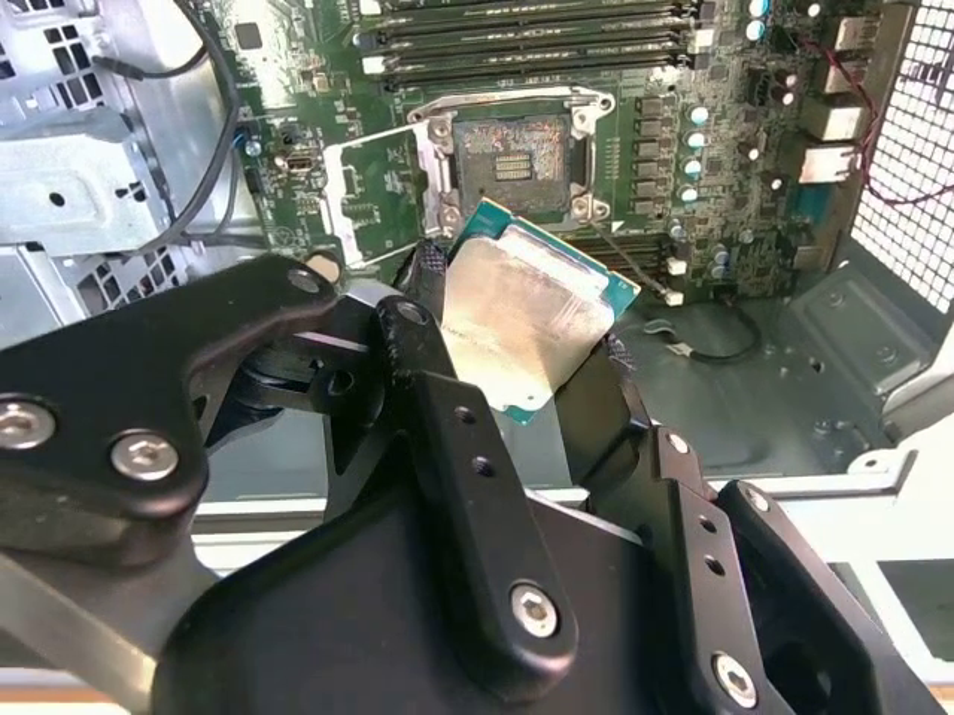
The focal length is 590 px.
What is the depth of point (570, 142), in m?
0.298
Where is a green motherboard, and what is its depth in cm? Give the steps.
Pixel: (644, 119)
Opposite edges: (243, 151), (817, 151)
Size in pixels = 817 - 243 = 574 px
Real size ≈ 28.2 cm
Depth = focal length × real size / size in pixels = 590 × 28.2 / 574 = 29.0 cm
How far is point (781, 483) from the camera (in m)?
0.233
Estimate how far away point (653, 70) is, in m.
0.281
